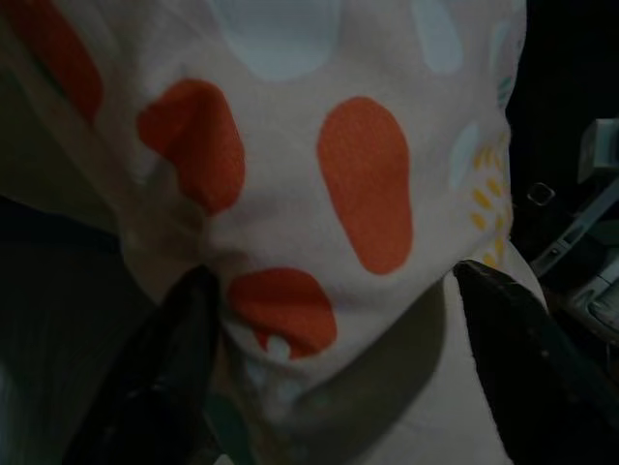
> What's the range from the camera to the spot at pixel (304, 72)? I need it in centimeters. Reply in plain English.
Its depth is about 7.9 cm.
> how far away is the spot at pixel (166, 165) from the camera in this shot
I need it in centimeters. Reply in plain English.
That's 8.0 cm.
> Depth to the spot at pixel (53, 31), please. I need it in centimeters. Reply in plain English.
The depth is 7.3 cm.
